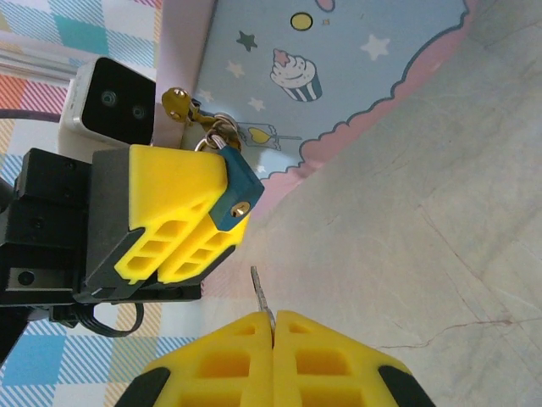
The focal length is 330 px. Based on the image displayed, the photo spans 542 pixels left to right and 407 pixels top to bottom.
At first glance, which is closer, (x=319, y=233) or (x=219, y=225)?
(x=219, y=225)

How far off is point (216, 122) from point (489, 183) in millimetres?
107

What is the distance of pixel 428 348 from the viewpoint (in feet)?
0.45

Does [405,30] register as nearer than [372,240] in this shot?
Yes

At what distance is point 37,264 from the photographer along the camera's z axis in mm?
143

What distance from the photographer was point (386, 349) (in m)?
0.16

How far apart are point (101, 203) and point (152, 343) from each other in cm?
65.5

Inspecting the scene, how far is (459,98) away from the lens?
0.14m

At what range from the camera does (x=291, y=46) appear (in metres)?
0.10

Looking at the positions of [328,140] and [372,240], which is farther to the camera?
[372,240]

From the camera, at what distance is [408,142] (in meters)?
0.17

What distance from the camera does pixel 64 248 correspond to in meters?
0.15

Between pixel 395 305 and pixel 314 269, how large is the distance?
3.44 inches

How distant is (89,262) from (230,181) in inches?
2.58

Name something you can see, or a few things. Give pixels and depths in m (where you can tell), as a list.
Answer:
- brass keyhole [242, 208]: 0.129 m
- brass hasp [179, 103]: 0.133 m
- table [423, 254]: 0.146 m
- tin [356, 68]: 0.094 m
- key [258, 292]

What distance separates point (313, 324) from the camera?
0.08m

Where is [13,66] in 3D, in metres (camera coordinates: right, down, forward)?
(-0.548, -0.298, 0.712)

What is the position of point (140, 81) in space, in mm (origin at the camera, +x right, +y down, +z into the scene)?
(-72, -70, 188)
